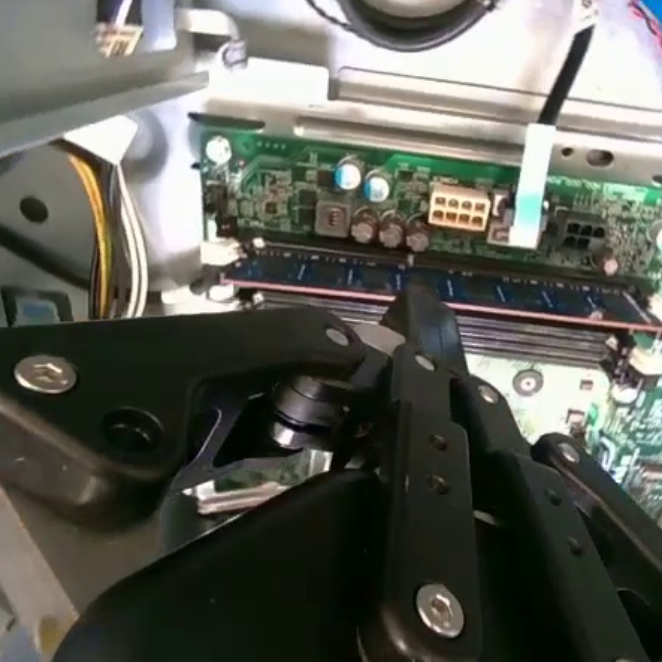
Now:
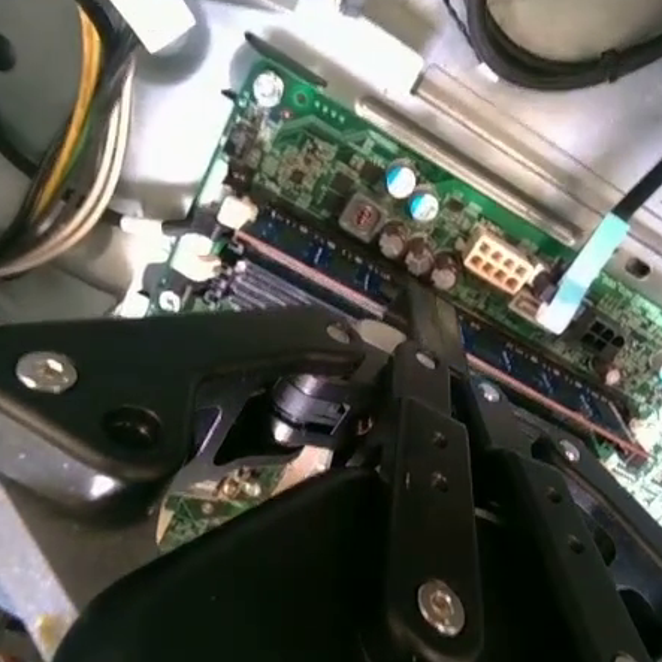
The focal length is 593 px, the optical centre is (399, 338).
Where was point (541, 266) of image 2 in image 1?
[500, 195]
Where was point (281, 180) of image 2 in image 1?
[260, 215]
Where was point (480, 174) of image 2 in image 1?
[418, 138]
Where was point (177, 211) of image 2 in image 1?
[197, 272]
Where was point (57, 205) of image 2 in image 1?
[112, 304]
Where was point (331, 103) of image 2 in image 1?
[269, 139]
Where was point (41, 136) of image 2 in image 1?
[85, 257]
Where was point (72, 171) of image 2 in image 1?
[112, 273]
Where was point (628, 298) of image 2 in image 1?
[598, 189]
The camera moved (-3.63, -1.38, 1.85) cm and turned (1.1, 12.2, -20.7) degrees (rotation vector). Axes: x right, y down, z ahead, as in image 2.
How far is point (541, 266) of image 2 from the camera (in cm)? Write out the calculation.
In image 1: (500, 195)
Lens distortion: small
With the camera's turn undone = (500, 195) rotated by (-1.1, -12.2, 20.7) degrees = (416, 231)
Shift in x = 416 − 541 = -125 px
Pixels from centre = 416 − 399 = 17 px
Depth = (focal length × move right − pixels from centre × move ahead) ÷ shift = (593 × (-3.63) − 17 × 1.85) ÷ (-125) = (-2152.59 − 31.45) ÷ (-125) = -2184.04 ÷ (-125) = 17.5 cm
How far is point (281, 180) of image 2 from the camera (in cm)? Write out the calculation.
In image 1: (260, 215)
Lens distortion: small
With the camera's turn undone = (260, 215) rotated by (-1.1, -12.2, 20.7) degrees = (177, 152)
Shift in x = 177 − 281 = -104 px
Pixels from centre = 177 − 399 = -222 px
Depth = (focal length × move right − pixels from centre × move ahead) ÷ shift = (593 × (-3.63) − (-222) × 1.85) ÷ (-104) = (-2152.59 − (-410.7)) ÷ (-104) = -1741.89 ÷ (-104) = 16.7 cm
